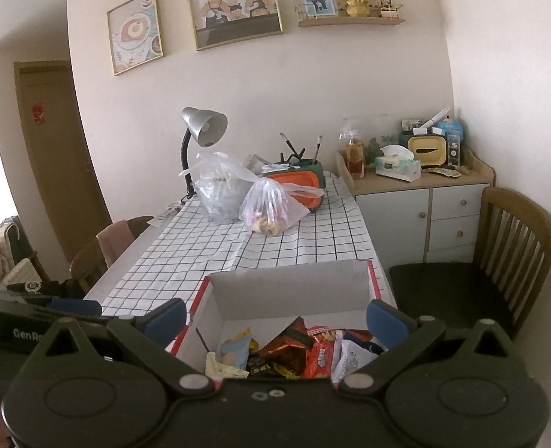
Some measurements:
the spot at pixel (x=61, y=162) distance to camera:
195 cm
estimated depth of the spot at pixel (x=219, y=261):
71 cm
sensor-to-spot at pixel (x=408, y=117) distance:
108 cm
